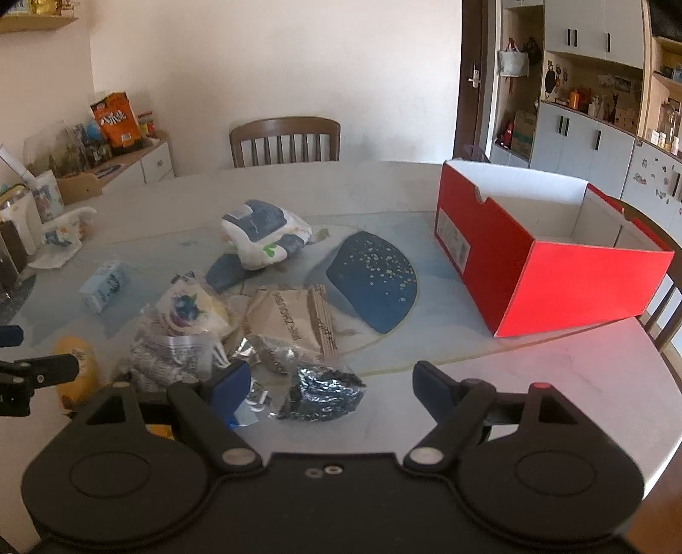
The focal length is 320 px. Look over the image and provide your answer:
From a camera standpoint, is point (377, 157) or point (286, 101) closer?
point (286, 101)

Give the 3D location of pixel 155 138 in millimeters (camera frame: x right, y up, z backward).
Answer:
(-750, 645, -1066)

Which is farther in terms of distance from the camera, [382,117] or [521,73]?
[521,73]

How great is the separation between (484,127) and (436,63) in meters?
1.993

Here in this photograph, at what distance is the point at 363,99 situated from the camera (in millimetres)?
1163

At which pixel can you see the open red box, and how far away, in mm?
(550,273), 225 mm

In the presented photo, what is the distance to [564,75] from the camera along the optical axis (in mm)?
1610

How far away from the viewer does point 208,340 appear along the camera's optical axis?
23.8 cm

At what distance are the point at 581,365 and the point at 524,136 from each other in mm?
2763

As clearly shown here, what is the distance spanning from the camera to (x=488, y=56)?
215.6 cm

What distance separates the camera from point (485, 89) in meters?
2.396

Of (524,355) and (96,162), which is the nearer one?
(524,355)

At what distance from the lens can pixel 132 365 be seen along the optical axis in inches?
8.87

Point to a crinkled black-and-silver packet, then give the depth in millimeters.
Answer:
(320,392), 197 millimeters

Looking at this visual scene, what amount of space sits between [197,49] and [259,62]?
0.276 meters

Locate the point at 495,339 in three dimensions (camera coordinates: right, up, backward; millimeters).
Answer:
(156, -46, -277)

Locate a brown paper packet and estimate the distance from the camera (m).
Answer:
[290,320], 0.253 m

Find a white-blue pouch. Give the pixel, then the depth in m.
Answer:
(260, 235), 0.350 m

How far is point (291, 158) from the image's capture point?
126.5cm

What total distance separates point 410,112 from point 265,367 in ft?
4.394

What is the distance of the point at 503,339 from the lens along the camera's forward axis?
0.275 m
